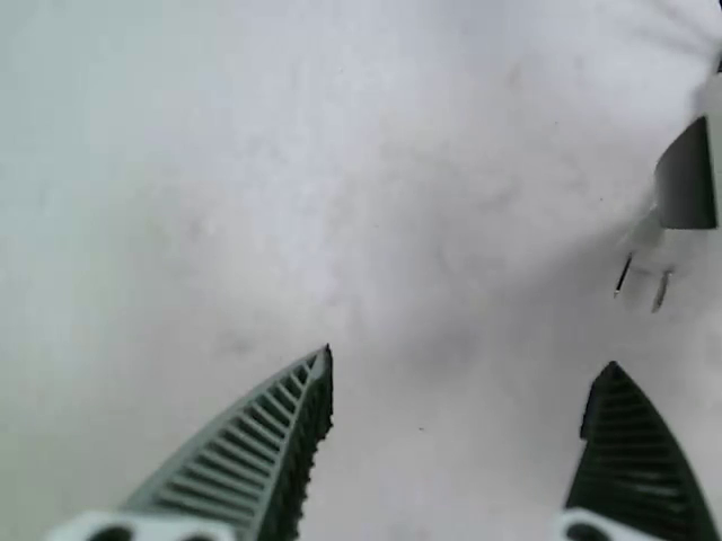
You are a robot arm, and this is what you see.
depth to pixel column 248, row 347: 17 cm.
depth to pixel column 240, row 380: 17 cm.
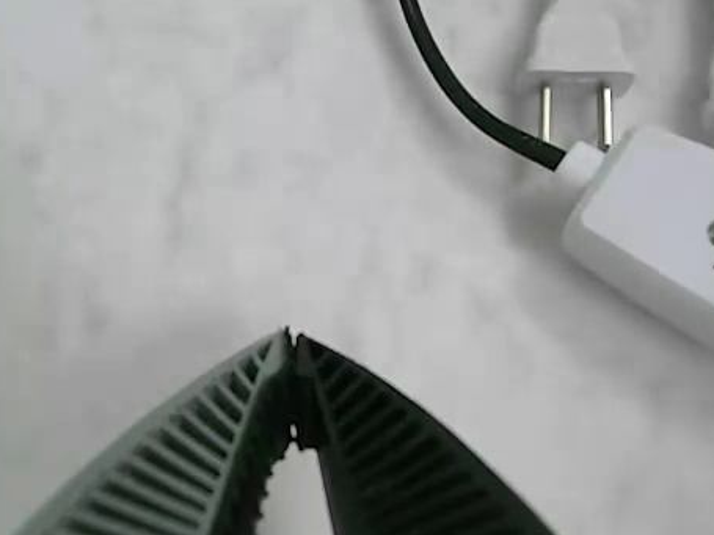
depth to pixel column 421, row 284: 14 cm.
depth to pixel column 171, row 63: 15 cm.
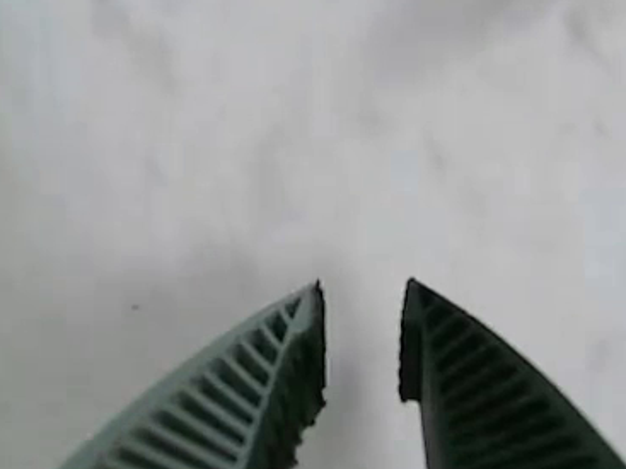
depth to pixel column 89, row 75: 14 cm.
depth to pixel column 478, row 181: 13 cm.
